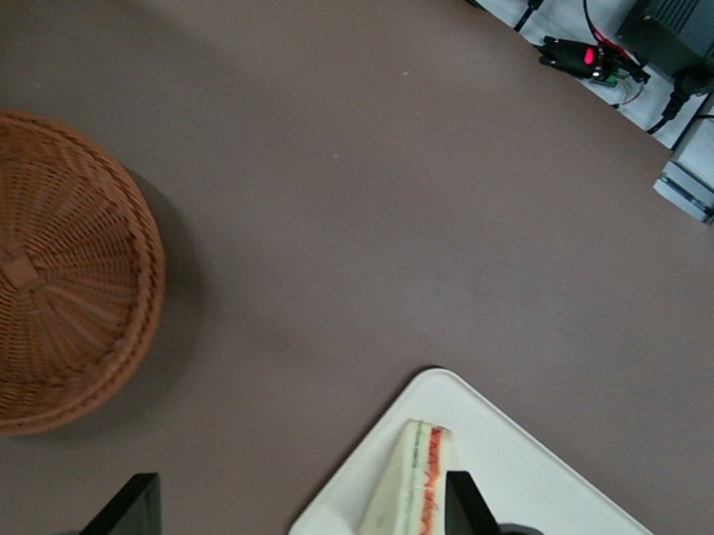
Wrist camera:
Input: Please tell me the depth of the spot at pixel (473, 226) as seen from the camera. Measure in inches. A rough figure will do.
Output: Its depth is about 21 in.
Input: Please tell me the depth of the tray at (535, 479) as seen from the camera. Measure in inches. A rough figure will do.
Output: Its depth is about 21 in.
Input: Please tell me the depth of the spot at pixel (371, 531) as seen from the camera. Measure in inches. A rough figure will do.
Output: Its depth is about 20 in.
Input: Please tell me the depth of the spot at pixel (473, 207) as seen from the camera. Measure in inches. A rough figure will do.
Output: Its depth is about 21 in.
Input: Please tell me the depth of the spot at pixel (712, 519) as seen from the camera. Measure in inches. A rough figure will do.
Output: Its depth is about 22 in.
